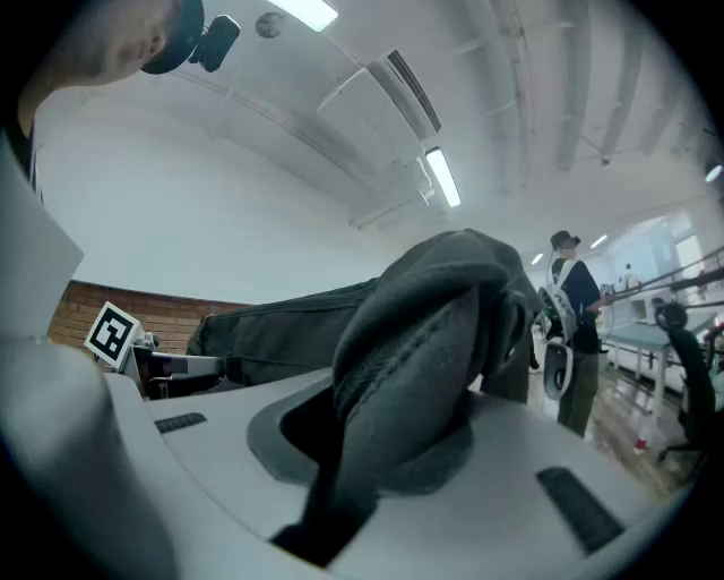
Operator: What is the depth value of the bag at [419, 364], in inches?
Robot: The bag at [419, 364] sits about 2.2 inches away.
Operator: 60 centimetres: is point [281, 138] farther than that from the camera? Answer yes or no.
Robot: Yes
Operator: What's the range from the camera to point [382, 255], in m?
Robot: It's 2.928 metres away.
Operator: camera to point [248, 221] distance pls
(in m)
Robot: Around 1.288 metres.
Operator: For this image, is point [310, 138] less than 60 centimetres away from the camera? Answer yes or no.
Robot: No
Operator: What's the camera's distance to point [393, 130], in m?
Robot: 1.109 metres from the camera.
